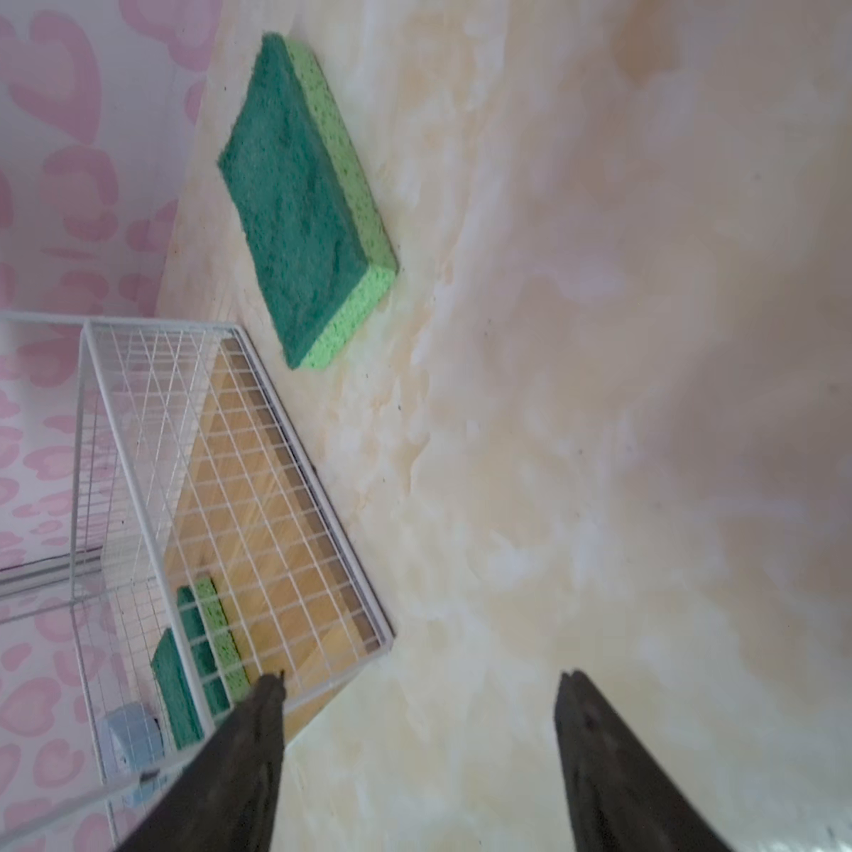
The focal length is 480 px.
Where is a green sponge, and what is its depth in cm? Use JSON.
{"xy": [324, 258], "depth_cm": 19.2}
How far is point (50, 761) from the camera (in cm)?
66.9
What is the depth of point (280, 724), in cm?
9.2
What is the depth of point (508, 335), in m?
0.156
